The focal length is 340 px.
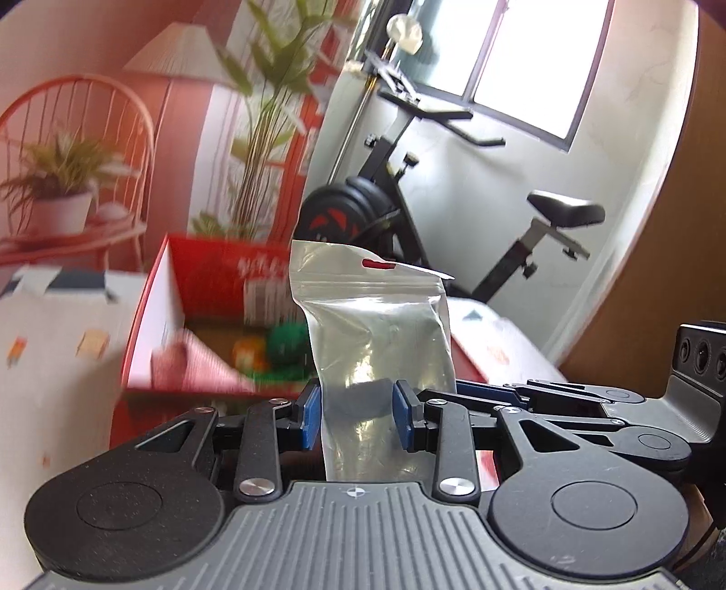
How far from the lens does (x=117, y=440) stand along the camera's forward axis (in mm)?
248

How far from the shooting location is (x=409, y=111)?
83.1 cm

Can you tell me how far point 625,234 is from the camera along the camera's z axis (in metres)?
0.746

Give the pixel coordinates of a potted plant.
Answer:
[59,204]

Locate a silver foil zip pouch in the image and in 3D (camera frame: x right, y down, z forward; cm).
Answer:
(377, 327), at (0.9, 1.0, 16.5)

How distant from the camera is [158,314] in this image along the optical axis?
28.2cm

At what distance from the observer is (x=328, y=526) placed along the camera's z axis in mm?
48

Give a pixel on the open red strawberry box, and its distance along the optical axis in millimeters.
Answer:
[150,327], 251 millimeters

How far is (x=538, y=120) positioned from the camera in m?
1.137

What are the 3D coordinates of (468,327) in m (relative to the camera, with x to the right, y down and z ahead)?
(0.229, 0.043, 0.680)

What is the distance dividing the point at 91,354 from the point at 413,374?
1.249 feet

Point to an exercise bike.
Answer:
(410, 224)

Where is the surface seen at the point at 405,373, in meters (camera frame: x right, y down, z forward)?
(0.024, 0.033, 0.165)

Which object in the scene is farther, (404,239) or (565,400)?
(404,239)

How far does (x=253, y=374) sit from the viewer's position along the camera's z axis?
14.12 inches

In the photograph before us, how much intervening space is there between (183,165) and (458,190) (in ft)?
3.365

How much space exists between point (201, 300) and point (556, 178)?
1212 millimetres

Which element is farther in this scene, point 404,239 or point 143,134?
point 404,239

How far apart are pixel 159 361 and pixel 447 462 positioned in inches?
8.88

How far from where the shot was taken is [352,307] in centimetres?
16.4

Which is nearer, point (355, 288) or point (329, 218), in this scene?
point (355, 288)
